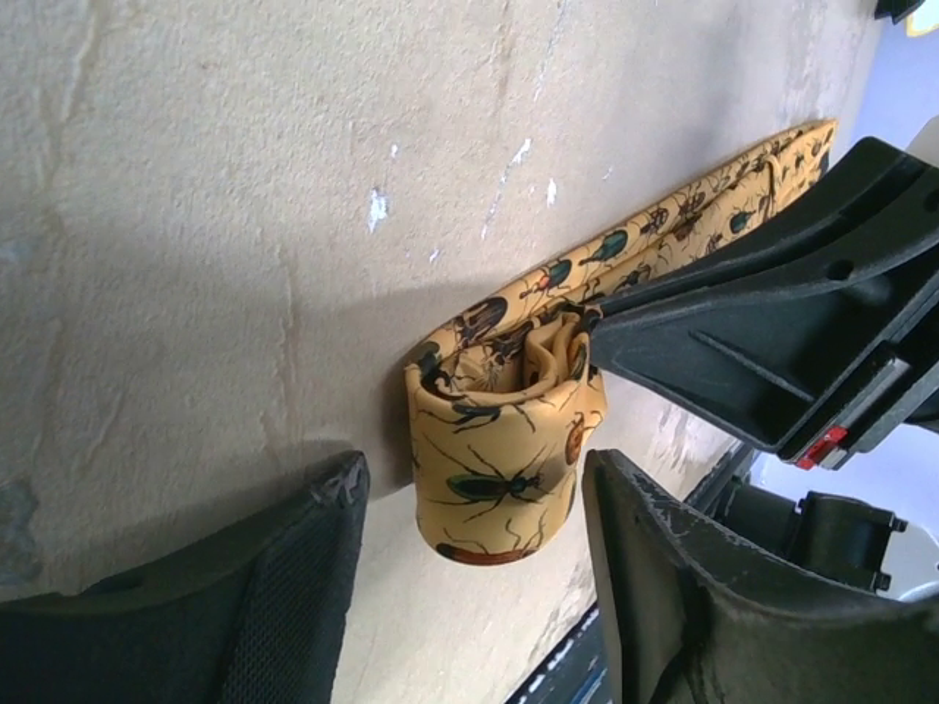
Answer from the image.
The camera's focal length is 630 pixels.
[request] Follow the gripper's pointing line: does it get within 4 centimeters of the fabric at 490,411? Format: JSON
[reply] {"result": true}
